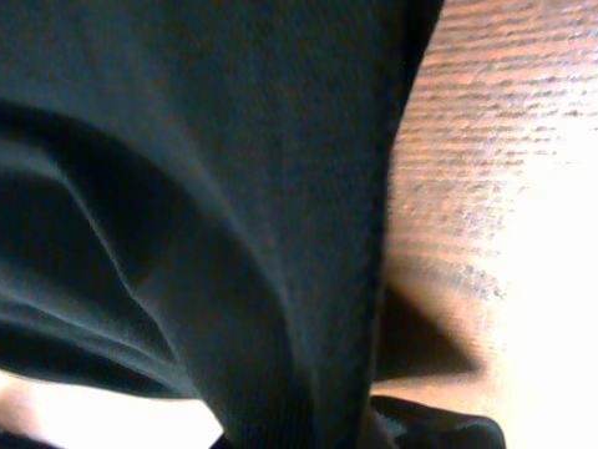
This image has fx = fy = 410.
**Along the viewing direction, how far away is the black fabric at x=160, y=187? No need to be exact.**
138 mm

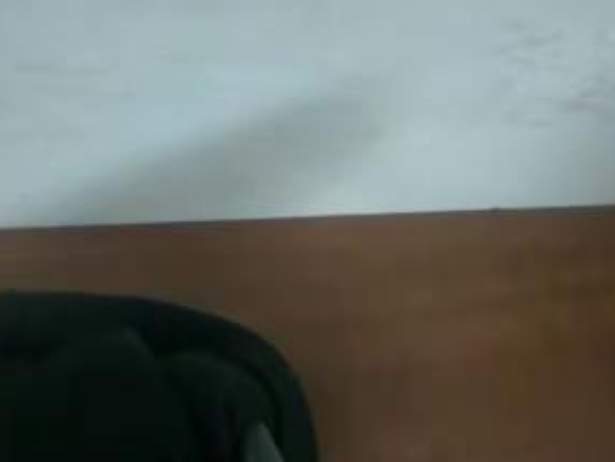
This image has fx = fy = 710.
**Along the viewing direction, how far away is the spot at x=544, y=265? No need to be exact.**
693 mm

